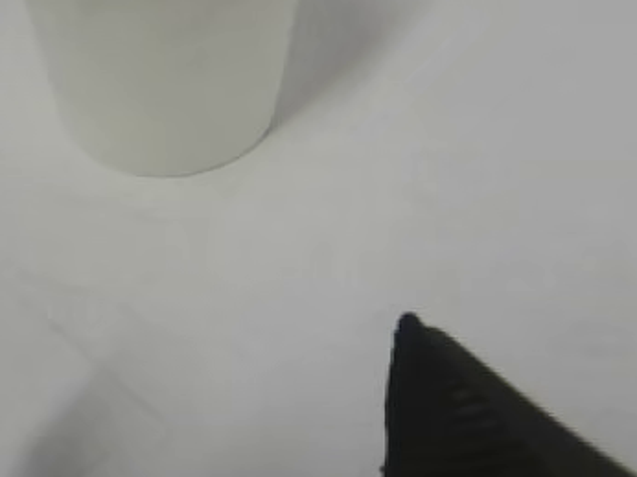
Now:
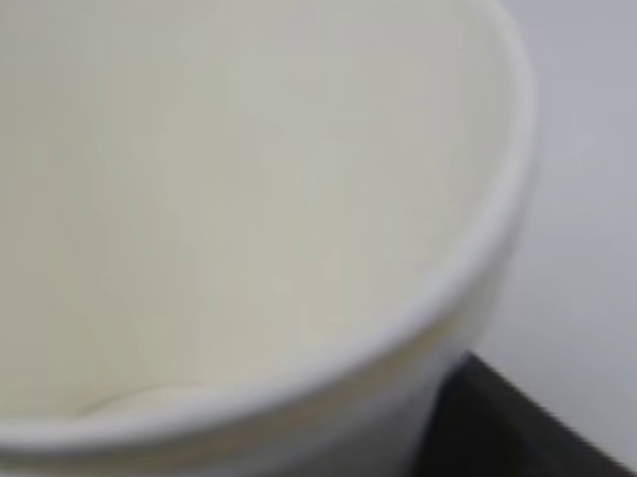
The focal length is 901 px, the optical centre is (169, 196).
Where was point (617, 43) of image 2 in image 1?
out of view
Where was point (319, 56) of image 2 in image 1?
out of view
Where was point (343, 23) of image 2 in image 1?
out of view
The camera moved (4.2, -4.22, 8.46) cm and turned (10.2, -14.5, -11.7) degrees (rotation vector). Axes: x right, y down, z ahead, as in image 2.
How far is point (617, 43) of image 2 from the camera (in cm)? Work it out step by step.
In image 1: out of view, so can't triangulate
Estimated depth ~ 25.4 cm
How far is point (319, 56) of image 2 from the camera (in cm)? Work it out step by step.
In image 1: out of view, so can't triangulate
Estimated depth ~ 10.6 cm
